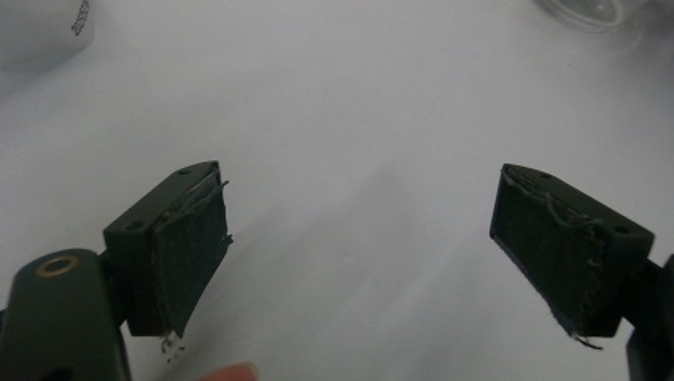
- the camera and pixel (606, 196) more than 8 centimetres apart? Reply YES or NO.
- YES.
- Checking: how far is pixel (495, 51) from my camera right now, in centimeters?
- Roughly 20.5 centimetres.
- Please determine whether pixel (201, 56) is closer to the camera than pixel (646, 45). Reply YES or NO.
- YES.
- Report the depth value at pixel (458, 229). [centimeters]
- Roughly 14.4 centimetres.
